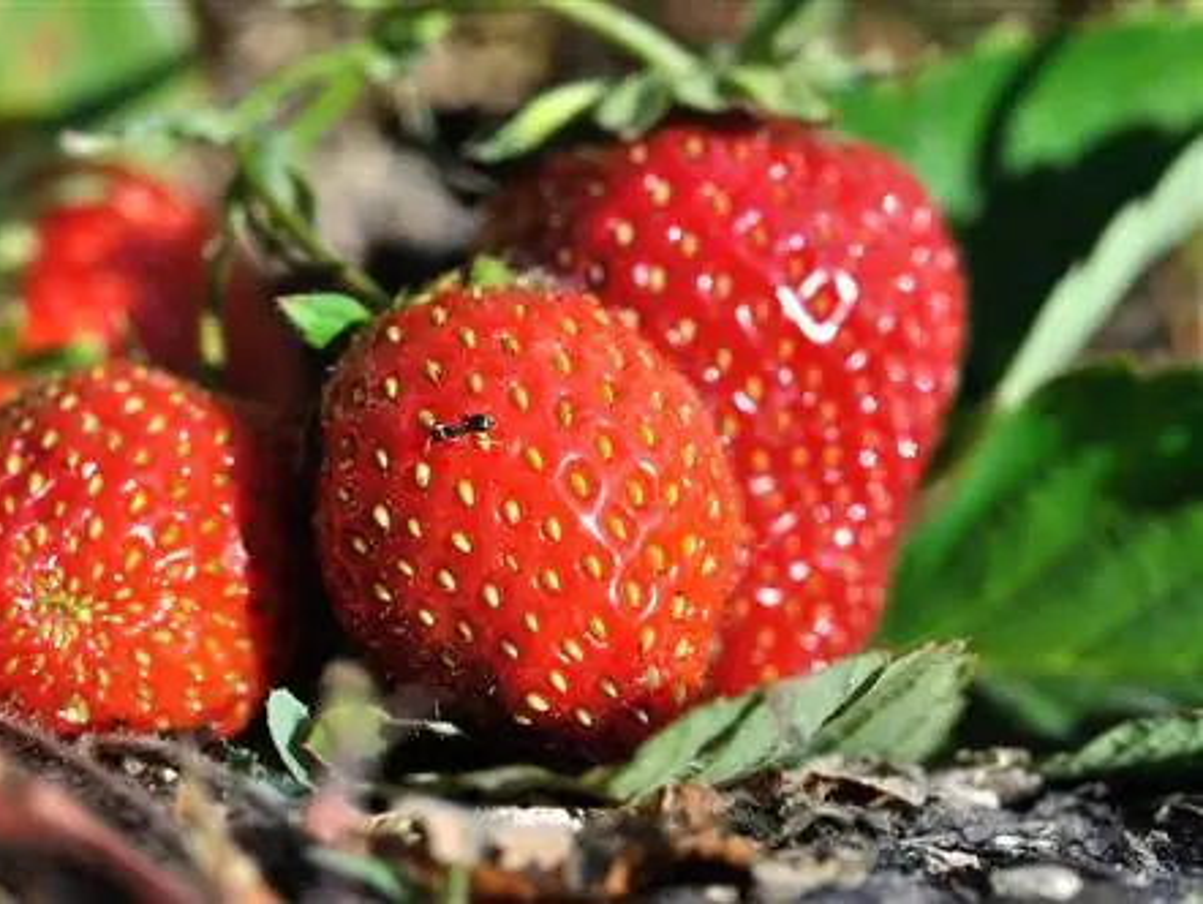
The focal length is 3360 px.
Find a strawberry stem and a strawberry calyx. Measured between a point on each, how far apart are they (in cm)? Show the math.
Strawberry stem: at (319, 249), depth ≈ 24.0 cm
Strawberry calyx: at (355, 311), depth ≈ 22.8 cm
Gap across the image ≈ 0.6 cm
Depth gap = 24.0 - 22.8 = 1.2 cm
Distance = √(gap across the image² + depth gap²) = √(0.6² + 1.2²) = 1.3 cm
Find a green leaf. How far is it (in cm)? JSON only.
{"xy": [804, 722], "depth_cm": 20.5}
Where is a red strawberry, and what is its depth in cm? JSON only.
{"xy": [774, 344], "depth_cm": 23.8}
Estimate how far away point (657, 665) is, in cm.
21.4
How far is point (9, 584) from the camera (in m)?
0.220
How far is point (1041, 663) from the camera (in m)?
0.250
